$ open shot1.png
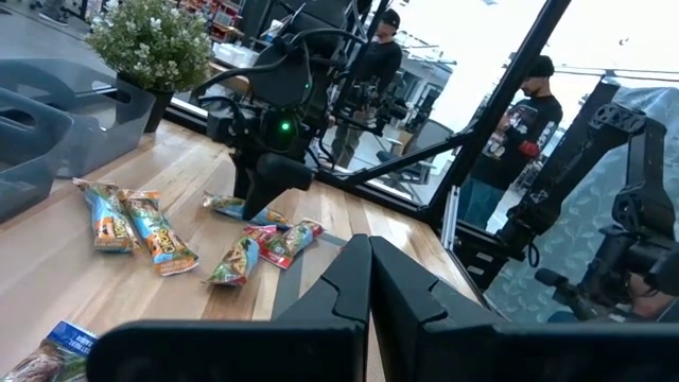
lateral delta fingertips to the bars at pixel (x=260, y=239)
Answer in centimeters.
left 11.1 centimetres

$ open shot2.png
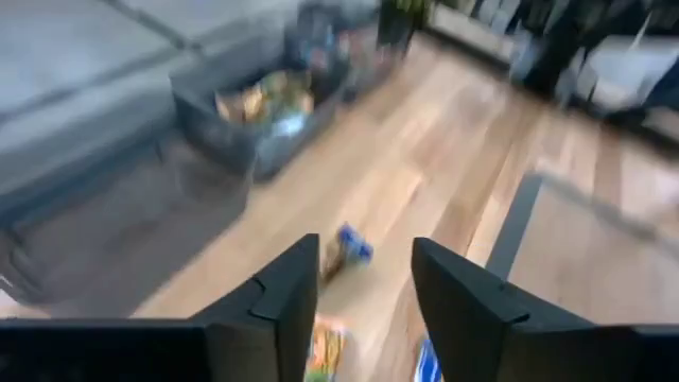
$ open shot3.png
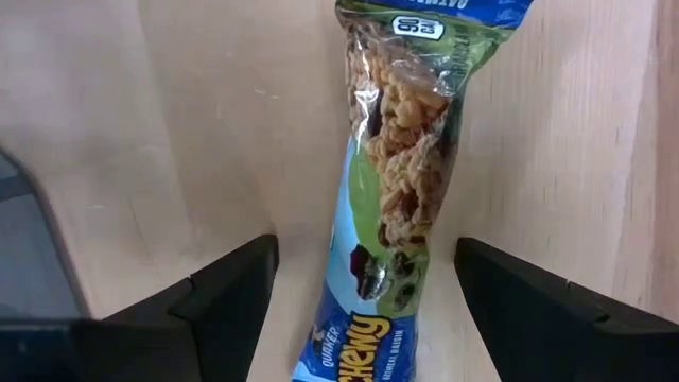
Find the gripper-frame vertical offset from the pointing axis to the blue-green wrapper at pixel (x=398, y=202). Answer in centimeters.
up 2.4 centimetres

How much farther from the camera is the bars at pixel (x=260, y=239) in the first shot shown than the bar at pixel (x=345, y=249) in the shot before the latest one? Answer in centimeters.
7.3 centimetres

